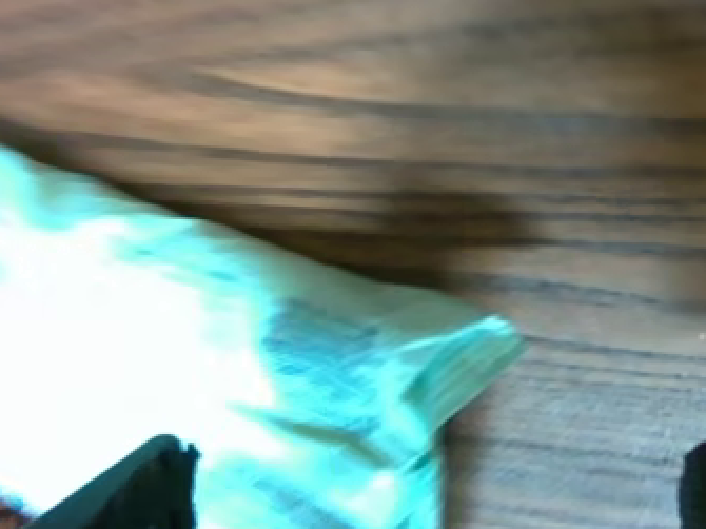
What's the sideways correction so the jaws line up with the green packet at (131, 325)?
left by 6.1 centimetres
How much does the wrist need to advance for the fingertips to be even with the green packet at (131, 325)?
3.6 centimetres
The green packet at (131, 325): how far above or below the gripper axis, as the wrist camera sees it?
up by 0.1 centimetres
